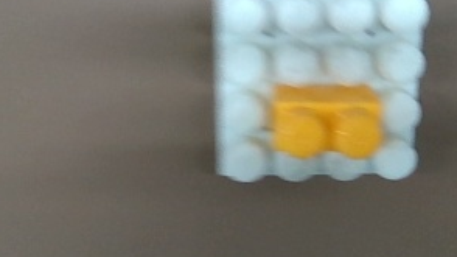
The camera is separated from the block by 35.6 cm.
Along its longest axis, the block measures 6.7 cm.
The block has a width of 4.2 cm.
